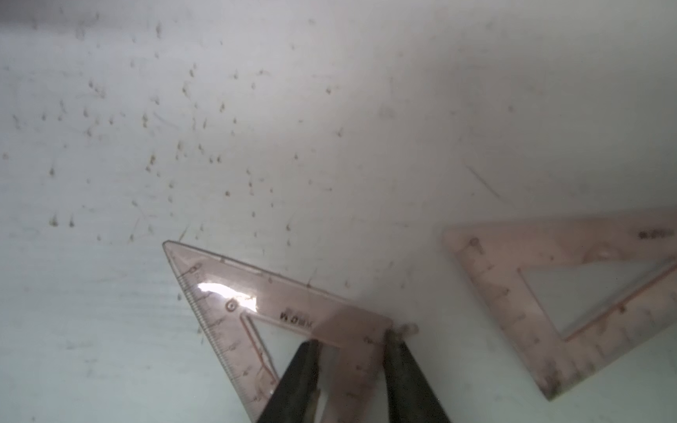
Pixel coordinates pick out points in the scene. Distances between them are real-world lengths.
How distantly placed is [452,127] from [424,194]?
0.023 m

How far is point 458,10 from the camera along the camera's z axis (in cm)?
8.5

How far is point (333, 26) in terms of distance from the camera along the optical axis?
87 mm

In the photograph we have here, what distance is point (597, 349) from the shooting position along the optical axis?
93 mm

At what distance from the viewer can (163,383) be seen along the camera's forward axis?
10.0cm

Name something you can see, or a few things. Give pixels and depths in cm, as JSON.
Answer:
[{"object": "larger pink triangle", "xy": [501, 280], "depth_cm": 9.2}]

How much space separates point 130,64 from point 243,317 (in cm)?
9.0

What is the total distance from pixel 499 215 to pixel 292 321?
0.265ft

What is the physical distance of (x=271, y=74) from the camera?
3.50 inches

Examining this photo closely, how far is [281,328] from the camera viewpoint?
0.096 metres

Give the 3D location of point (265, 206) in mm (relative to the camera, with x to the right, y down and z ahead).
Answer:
(-25, -2, 93)

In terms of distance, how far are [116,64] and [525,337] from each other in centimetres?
16.7

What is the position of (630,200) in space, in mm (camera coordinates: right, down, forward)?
(101, -3, 88)

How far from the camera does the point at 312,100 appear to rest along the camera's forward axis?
0.089m

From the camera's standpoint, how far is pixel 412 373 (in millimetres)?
76
